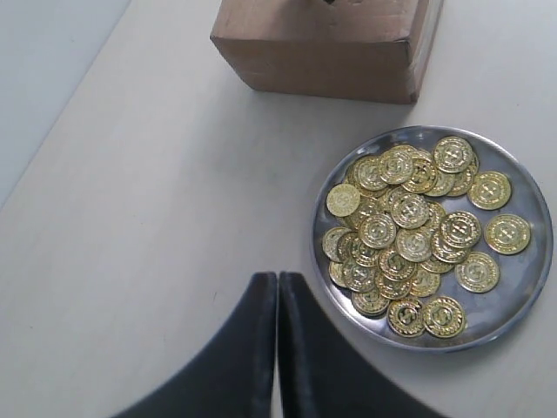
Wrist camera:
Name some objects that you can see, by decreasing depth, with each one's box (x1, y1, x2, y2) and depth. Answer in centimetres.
gold coin: [326, 184, 360, 217]; 41.5 cm
gold coin: [322, 227, 351, 262]; 40.9 cm
gold coin: [379, 150, 413, 185]; 40.7 cm
gold coin: [359, 214, 397, 249]; 39.7 cm
gold coin: [402, 157, 438, 193]; 39.7 cm
gold coin: [433, 137, 473, 173]; 39.2 cm
gold coin: [378, 247, 416, 281]; 38.6 cm
gold coin: [395, 229, 432, 263]; 38.5 cm
gold coin: [351, 287, 390, 316]; 38.3 cm
gold coin: [374, 273, 412, 300]; 38.2 cm
gold coin: [410, 266, 440, 298]; 37.6 cm
gold coin: [467, 172, 512, 210]; 37.6 cm
gold coin: [440, 211, 481, 248]; 37.6 cm
gold coin: [431, 232, 470, 264]; 37.5 cm
gold coin: [387, 299, 425, 338]; 37.1 cm
gold coin: [455, 252, 500, 293]; 36.2 cm
gold coin: [423, 296, 466, 338]; 36.2 cm
gold coin: [484, 214, 531, 255]; 36.1 cm
brown cardboard box: [211, 0, 442, 104]; 35.9 cm
round metal tray: [311, 126, 553, 353]; 34.8 cm

